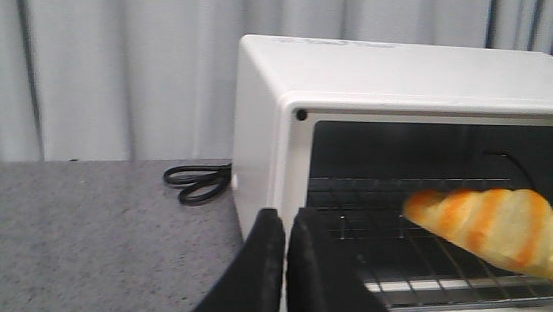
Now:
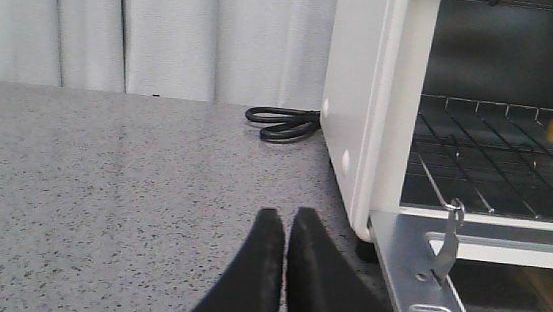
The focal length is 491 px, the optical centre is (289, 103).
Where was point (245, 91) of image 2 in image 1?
[160, 145]
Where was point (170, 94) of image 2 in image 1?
[87, 156]
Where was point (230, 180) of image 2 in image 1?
[155, 258]
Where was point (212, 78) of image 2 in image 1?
[127, 138]
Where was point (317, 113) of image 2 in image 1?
[229, 169]
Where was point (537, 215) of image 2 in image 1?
[400, 273]
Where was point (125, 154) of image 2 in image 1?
[54, 243]
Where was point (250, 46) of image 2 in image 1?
[161, 106]
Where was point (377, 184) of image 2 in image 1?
hidden
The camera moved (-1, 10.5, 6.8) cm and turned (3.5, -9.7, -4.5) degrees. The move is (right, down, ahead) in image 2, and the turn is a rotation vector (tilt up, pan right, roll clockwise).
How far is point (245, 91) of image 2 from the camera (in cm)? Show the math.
Match in image 1: (160, 145)
Lens distortion: small
With the camera's turn undone = (160, 145) rotated by (-3.5, 9.7, 4.5) degrees = (241, 167)
Shift in y = 167 - 91 = 76 px
Pixels from centre = 167 - 103 = 64 px
Depth = (focal length · move down - pixels from centre · move ahead) / shift = (491 · 10.5 - 64 · 6.8) / 76 = (5155.5 - 435.2) / 76 = 4720.3 / 76 = 62.1 cm
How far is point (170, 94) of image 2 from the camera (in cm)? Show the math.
Match in image 1: (87, 156)
Lens distortion: small
With the camera's turn undone = (87, 156) rotated by (-3.5, 9.7, 4.5) degrees = (173, 171)
Shift in y = 171 - 94 = 77 px
Pixels from centre = 171 - 103 = 68 px
Depth = (focal length · move down - pixels from centre · move ahead) / shift = (491 · 10.5 - 68 · 6.8) / 77 = (5155.5 - 462.4) / 77 = 4693.1 / 77 = 60.9 cm
